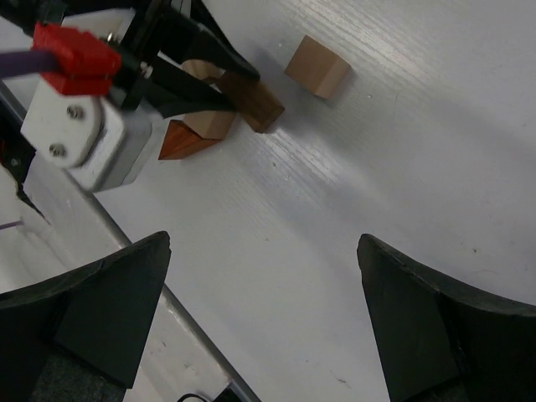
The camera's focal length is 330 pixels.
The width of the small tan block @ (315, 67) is 4 centimetres.
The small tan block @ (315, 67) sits 22 centimetres from the camera.
